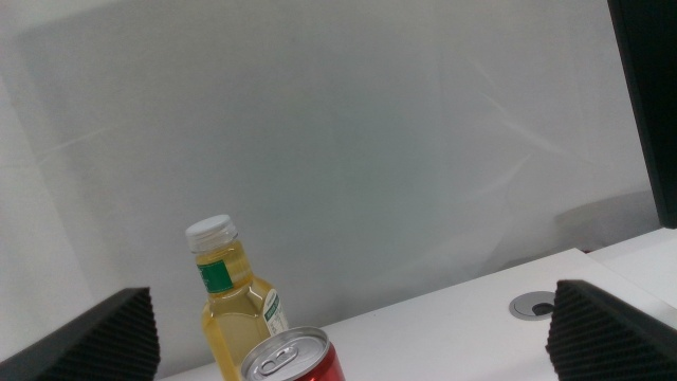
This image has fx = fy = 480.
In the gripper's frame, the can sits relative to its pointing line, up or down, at 11 centimetres down.
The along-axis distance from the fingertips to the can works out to 12 centimetres.
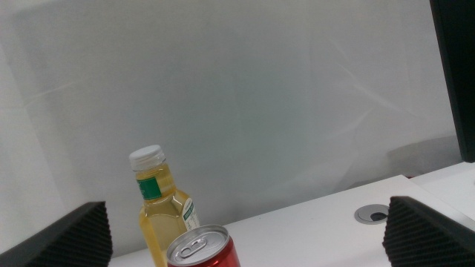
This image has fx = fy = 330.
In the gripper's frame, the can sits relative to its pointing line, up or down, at 11 centimetres down.
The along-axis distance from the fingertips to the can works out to 12 centimetres.
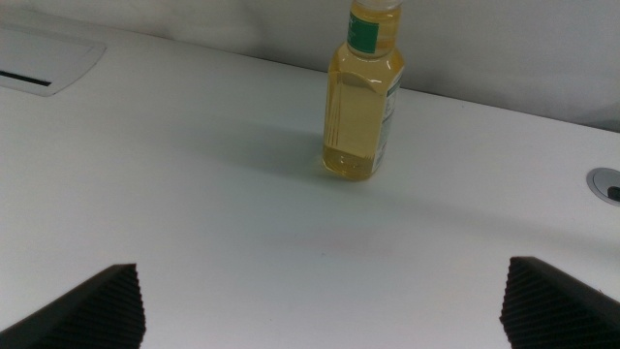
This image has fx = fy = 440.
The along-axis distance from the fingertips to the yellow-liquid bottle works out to 28 centimetres.
